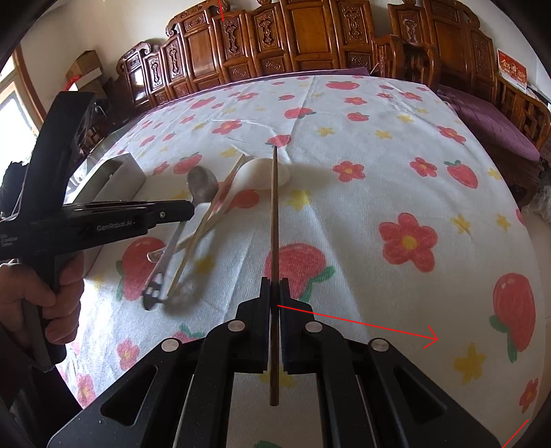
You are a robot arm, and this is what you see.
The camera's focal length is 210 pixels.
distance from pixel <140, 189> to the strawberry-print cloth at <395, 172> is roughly 36.2 cm
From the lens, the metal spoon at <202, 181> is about 20.8 cm away.
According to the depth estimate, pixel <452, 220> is 14.8 cm from the camera.
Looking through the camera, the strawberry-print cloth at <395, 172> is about 19.6 cm away.
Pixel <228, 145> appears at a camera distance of 29.6 cm.
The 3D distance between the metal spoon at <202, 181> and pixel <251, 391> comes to 19.6 cm.
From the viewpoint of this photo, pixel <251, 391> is 11.2 cm away.
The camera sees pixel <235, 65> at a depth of 98.8 cm.
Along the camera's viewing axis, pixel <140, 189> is 29.0 cm out.
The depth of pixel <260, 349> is 7.2 cm.
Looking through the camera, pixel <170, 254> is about 19.0 cm away.
